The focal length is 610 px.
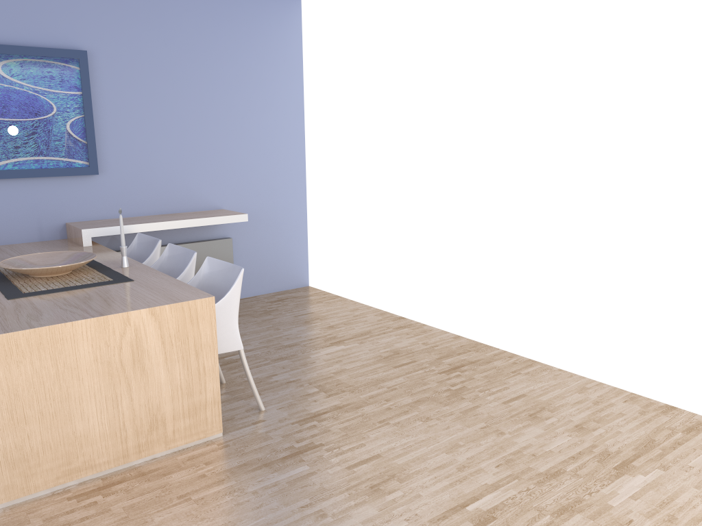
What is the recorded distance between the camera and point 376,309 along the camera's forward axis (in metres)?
5.22

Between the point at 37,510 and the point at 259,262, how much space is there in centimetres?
342

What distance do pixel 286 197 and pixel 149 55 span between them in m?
1.70

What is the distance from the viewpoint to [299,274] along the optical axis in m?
5.98

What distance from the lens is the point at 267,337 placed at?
4501 millimetres

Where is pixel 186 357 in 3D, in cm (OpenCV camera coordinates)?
(-77, 44, 284)

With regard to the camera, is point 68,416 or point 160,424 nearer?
point 68,416

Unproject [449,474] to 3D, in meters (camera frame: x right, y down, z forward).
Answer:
(0.43, 0.92, 2.65)

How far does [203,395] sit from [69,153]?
2.53m

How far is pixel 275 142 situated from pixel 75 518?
3.86 metres

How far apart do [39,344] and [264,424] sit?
1.18 m

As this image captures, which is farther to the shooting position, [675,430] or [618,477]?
[675,430]

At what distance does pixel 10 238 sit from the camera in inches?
173

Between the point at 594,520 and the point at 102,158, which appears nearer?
the point at 594,520

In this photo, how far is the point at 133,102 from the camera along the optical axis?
15.7ft

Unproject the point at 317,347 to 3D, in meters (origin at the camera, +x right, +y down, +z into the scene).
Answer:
(-0.24, 0.60, 4.28)

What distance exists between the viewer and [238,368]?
3916 millimetres

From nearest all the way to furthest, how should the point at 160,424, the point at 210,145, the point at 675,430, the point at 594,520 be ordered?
the point at 594,520, the point at 160,424, the point at 675,430, the point at 210,145

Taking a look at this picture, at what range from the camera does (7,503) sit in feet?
8.06

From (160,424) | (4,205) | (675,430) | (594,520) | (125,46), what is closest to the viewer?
(594,520)

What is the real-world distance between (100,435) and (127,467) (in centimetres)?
21

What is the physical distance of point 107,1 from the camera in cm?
455

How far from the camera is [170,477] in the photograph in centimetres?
265
